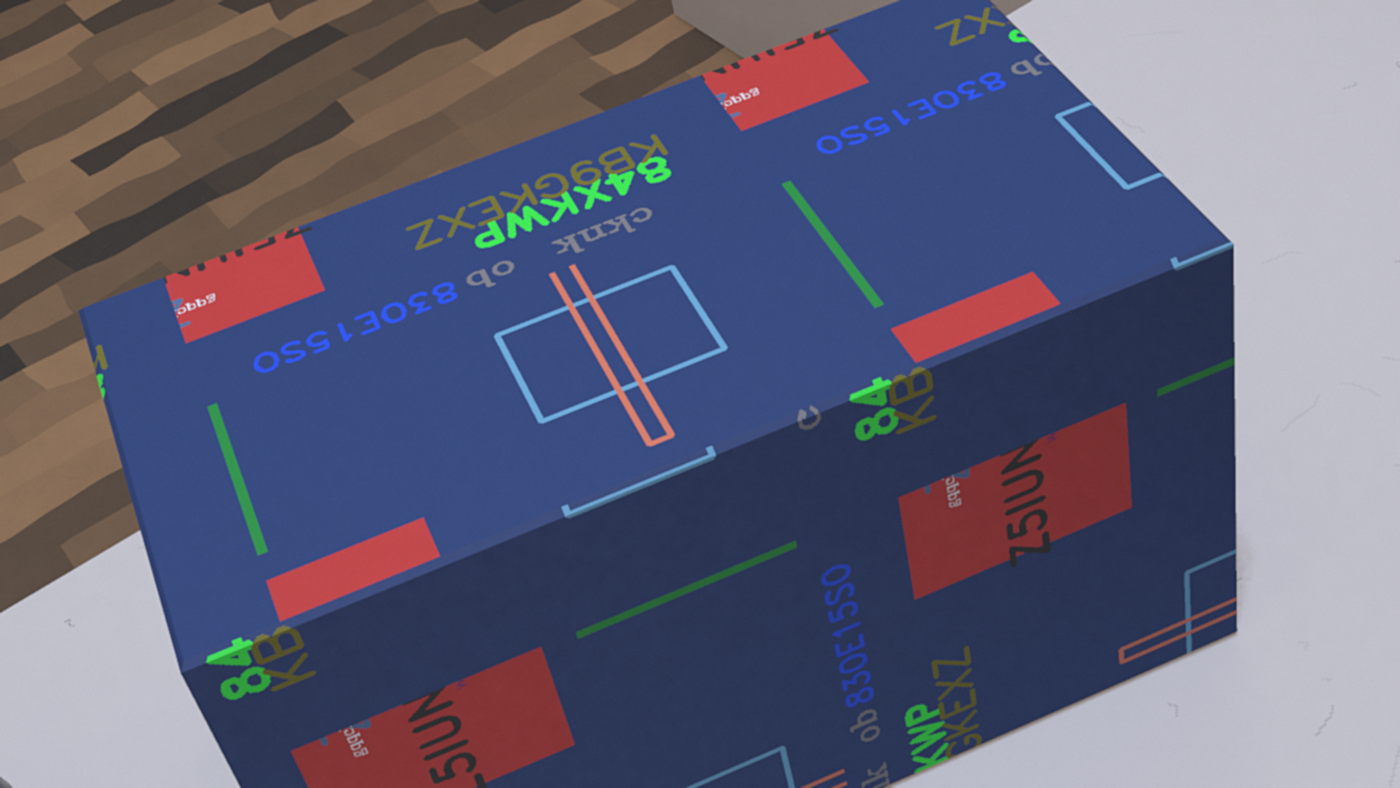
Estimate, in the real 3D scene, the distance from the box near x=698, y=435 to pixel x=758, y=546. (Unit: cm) 1.8 cm
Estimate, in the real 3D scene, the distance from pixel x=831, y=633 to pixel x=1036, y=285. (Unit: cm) 5.0 cm
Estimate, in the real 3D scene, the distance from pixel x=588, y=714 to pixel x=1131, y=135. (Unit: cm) 17.4 cm
